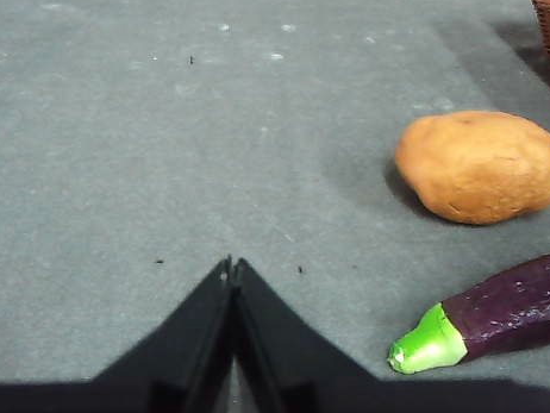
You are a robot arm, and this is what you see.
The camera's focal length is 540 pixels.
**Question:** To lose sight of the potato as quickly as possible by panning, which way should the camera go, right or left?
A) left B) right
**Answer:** A

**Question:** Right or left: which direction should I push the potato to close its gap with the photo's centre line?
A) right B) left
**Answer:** B

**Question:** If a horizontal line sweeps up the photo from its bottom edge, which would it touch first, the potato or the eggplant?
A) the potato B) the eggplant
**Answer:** B

